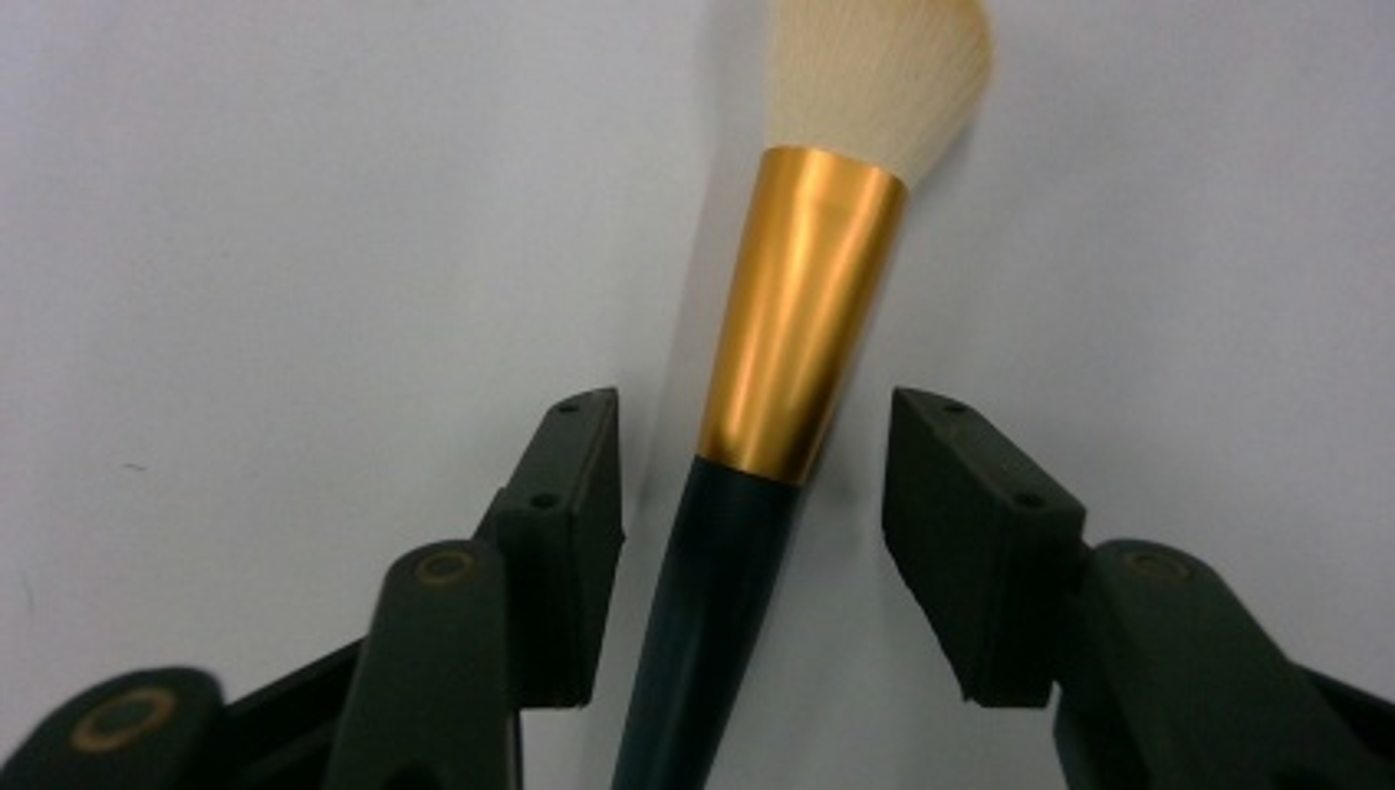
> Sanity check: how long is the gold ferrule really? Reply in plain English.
Maybe 1.9 inches.
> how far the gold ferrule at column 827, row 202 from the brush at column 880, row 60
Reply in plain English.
I'd say 1.0 inches.
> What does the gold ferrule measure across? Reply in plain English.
Probably around 0.8 inches.
